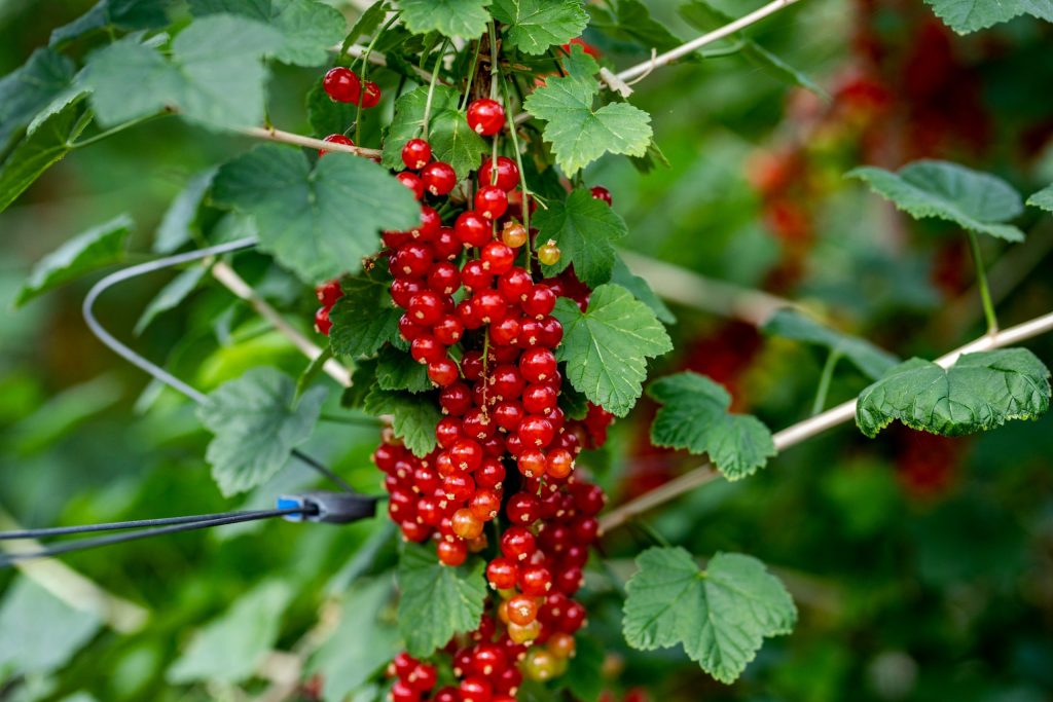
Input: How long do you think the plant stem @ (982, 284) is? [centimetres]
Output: 3.0
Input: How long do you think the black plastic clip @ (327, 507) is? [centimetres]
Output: 2.7
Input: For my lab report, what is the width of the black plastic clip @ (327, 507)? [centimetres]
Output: 0.8
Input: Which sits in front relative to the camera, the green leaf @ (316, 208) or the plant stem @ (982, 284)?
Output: green leaf
